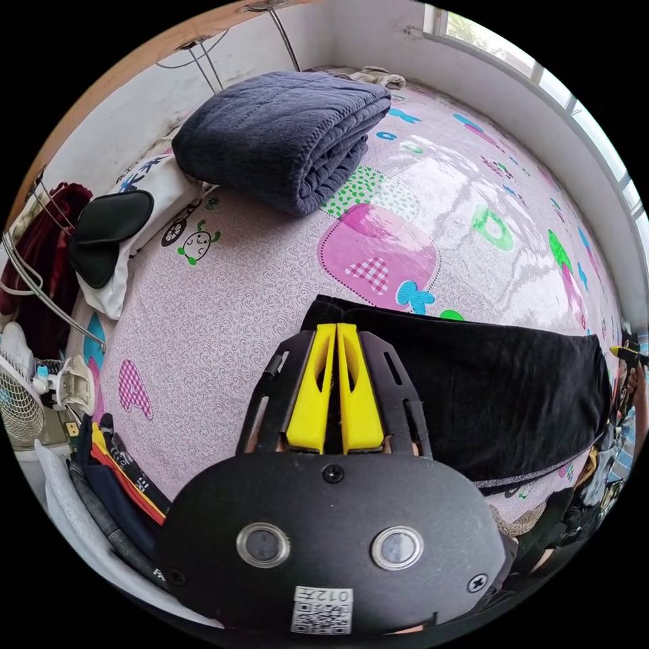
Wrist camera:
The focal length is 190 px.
The spot at (288,305) appears at a camera distance of 20.6 cm.
Relative to the camera, the spot at (183,472) sits at a depth of 17.4 cm.
The distance between the lens and the spot at (209,251) is 22.3 cm.
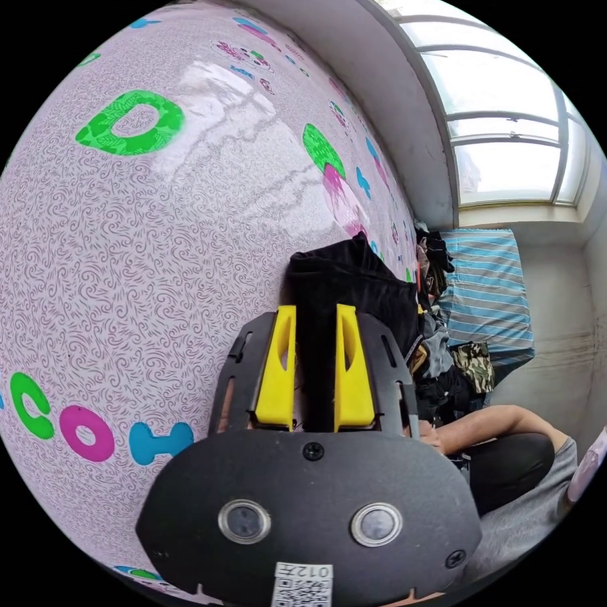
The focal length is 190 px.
The spot at (219,469) appears at a camera distance of 3.9 cm.
Relative to the camera, the spot at (258,174) sits at a depth of 19.4 cm.
The distance between the lens and the spot at (201,411) is 12.9 cm.
